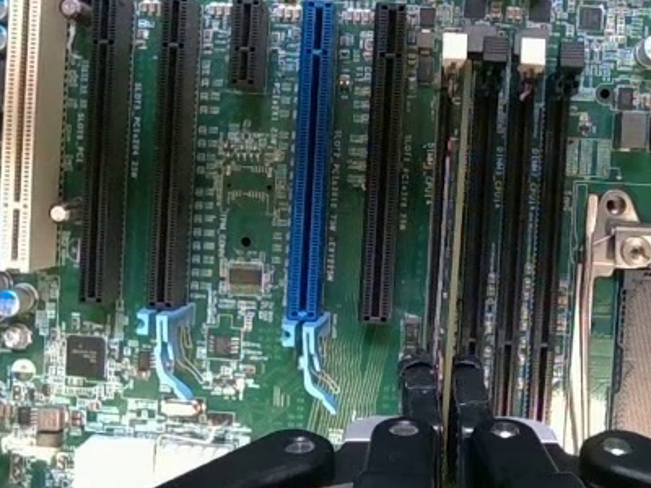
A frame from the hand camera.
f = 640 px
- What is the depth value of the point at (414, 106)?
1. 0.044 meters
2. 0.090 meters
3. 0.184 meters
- 3. 0.184 meters
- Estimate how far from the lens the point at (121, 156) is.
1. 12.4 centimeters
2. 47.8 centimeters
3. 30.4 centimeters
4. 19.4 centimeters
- 4. 19.4 centimeters
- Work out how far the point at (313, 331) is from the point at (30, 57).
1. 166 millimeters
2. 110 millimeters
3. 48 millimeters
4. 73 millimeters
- 2. 110 millimeters
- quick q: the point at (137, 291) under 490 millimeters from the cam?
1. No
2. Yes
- 2. Yes
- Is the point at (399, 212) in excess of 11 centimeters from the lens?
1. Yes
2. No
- 1. Yes
